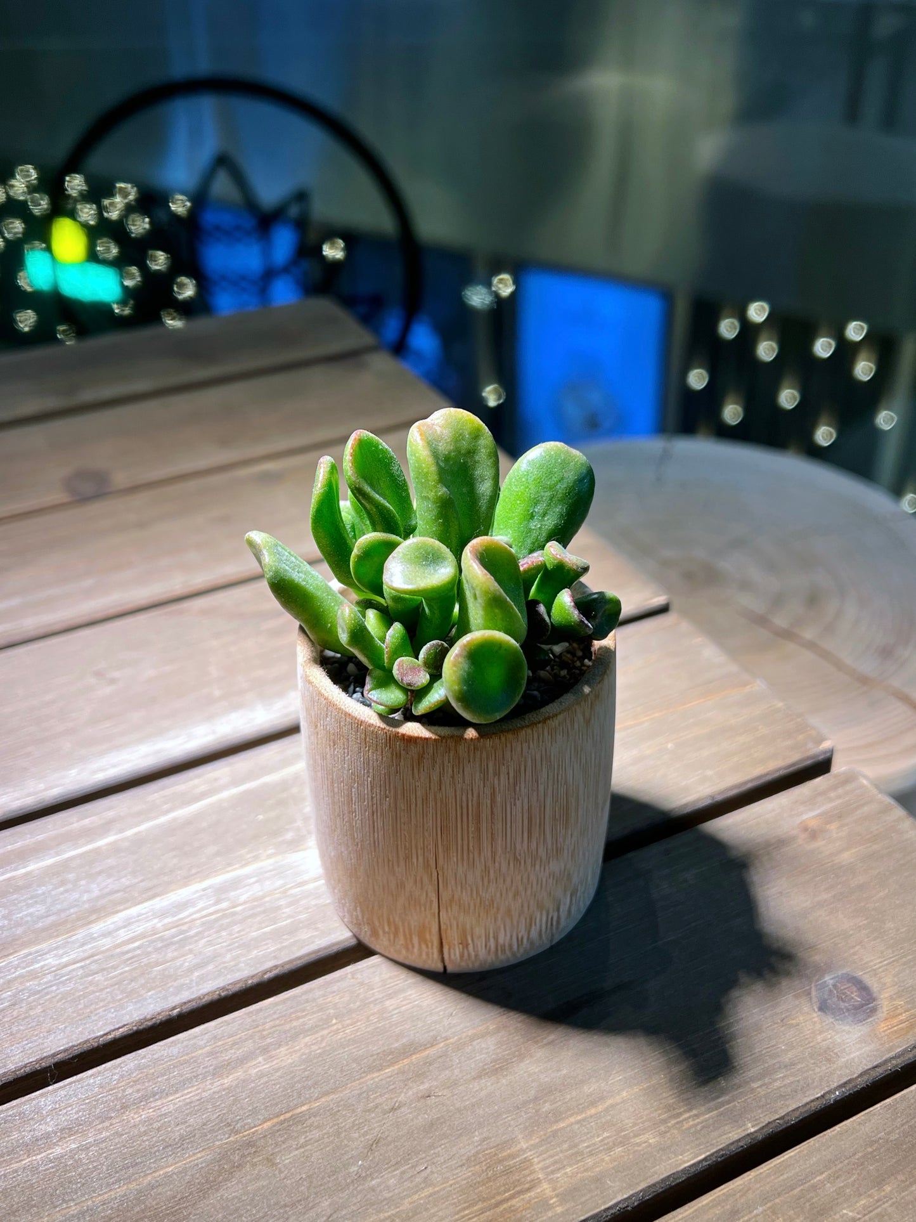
Width-wise, the potted succulent plant located at x=452, y=692 comes in at 3 inches.
The overall length of the potted succulent plant located at x=452, y=692 works out to 5 inches.
The real width of the jade plant located at x=444, y=565 is roughly 3 inches.
The distance from the jade plant located at x=444, y=565 to the potted succulent plant located at x=452, y=692 is 1 inch.
